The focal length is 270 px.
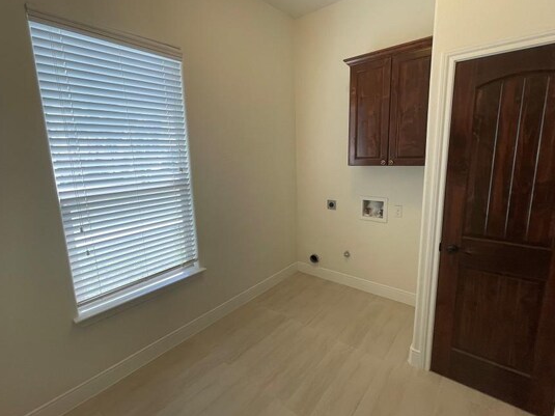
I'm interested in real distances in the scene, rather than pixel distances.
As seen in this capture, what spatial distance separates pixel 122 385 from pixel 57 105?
1.80 metres

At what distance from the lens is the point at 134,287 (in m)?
1.94

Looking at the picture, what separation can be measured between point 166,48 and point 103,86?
0.54 m

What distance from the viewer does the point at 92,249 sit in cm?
169

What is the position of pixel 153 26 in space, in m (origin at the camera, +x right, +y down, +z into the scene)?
(-0.84, -1.22, 1.80)

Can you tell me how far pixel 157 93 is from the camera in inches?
74.8

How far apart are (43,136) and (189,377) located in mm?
1735

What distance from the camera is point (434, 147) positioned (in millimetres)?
1658

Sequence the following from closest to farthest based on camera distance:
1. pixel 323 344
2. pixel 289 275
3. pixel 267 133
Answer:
pixel 323 344, pixel 267 133, pixel 289 275

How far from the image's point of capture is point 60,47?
1453 millimetres

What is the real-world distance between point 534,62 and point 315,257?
8.19 ft

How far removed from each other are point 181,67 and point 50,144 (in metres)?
1.01

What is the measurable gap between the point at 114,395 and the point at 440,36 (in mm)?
2941

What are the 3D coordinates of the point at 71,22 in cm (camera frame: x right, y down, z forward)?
(-113, -102, 146)

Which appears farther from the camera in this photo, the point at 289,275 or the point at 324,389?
the point at 289,275

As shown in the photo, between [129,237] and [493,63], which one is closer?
[493,63]

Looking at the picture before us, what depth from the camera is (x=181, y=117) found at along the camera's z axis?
2.05 meters

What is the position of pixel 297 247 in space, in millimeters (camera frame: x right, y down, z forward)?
(247, 492, 3482)

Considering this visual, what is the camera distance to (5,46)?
128 cm

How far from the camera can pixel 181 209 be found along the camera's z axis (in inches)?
84.6

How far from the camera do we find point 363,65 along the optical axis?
2344 millimetres

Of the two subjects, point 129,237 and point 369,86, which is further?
point 369,86

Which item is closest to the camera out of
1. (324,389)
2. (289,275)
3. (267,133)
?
(324,389)
